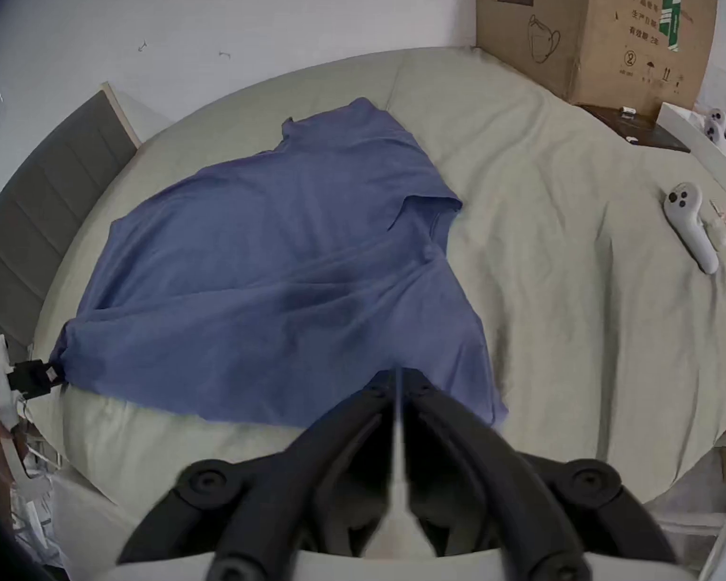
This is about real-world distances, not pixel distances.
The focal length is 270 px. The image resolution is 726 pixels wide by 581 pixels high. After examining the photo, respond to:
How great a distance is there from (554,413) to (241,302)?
0.857ft

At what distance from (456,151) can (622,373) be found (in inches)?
11.86

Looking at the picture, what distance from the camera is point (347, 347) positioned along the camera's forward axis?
190 millimetres

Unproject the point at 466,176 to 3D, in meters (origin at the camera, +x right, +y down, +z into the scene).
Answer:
(0.114, -0.126, 0.265)

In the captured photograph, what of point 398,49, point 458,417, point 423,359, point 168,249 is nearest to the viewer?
point 458,417

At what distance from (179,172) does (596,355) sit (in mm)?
709

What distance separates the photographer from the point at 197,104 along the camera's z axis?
2.575 ft

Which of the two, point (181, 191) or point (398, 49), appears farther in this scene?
point (398, 49)

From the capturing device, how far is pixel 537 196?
0.763ft

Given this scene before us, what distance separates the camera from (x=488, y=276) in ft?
0.665

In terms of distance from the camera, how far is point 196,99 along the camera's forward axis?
764 mm

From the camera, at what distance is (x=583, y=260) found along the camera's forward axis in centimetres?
18.6

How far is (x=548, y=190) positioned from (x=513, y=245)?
100mm

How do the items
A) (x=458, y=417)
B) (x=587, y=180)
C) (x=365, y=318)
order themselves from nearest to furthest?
1. (x=458, y=417)
2. (x=365, y=318)
3. (x=587, y=180)

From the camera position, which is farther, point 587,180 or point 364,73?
point 364,73

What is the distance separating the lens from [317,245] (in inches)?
9.79

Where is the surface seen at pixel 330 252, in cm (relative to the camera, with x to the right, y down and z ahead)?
(-2.9, -3.3, 23.9)

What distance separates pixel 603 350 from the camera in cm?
14.6

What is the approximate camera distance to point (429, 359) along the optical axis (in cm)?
17.1

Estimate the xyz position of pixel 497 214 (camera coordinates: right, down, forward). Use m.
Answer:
(0.131, -0.072, 0.231)

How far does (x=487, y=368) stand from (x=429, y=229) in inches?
5.21

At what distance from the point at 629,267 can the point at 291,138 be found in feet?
1.524

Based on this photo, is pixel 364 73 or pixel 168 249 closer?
pixel 168 249
